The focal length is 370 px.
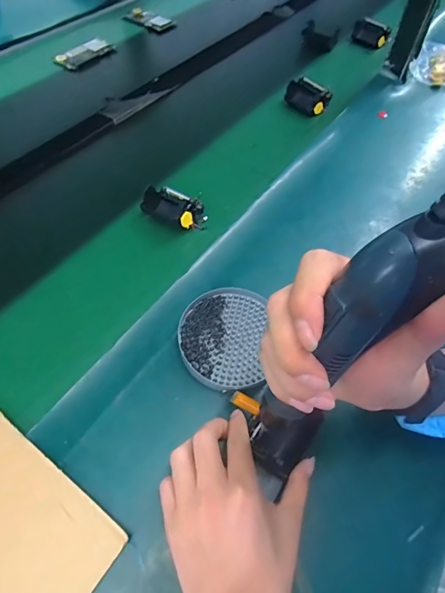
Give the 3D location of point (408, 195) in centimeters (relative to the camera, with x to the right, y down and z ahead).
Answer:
(28.3, -15.4, 56.0)

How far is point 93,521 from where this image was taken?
30.0 centimetres

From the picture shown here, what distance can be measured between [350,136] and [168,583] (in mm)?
661

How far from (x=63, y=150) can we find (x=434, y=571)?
2.310 feet

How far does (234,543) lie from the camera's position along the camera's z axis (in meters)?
0.26

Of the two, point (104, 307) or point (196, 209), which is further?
point (196, 209)

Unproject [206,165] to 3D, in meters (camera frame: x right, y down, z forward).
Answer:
(-0.025, -0.214, 0.600)

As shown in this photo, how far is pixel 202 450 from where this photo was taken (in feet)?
0.98

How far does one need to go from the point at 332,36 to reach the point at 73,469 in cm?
94.6

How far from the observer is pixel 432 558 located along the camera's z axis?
31.6cm

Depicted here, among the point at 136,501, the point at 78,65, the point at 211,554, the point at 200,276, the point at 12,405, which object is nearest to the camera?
the point at 211,554

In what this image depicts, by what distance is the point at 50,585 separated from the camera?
0.917 feet

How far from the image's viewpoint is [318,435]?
364 mm

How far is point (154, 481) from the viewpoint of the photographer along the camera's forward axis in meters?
0.33

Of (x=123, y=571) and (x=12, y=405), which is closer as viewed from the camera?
(x=123, y=571)

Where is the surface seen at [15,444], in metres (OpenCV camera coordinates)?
(-0.190, 0.135, 0.336)

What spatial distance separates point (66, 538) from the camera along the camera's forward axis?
0.29m

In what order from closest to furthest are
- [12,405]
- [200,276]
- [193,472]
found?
[193,472] < [12,405] < [200,276]

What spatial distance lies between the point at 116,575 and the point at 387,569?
22.8 cm

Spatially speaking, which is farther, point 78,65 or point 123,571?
point 78,65

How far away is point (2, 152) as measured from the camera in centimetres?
67.3

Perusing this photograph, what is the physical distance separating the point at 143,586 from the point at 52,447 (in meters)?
0.14

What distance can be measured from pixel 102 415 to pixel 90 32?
0.83 m
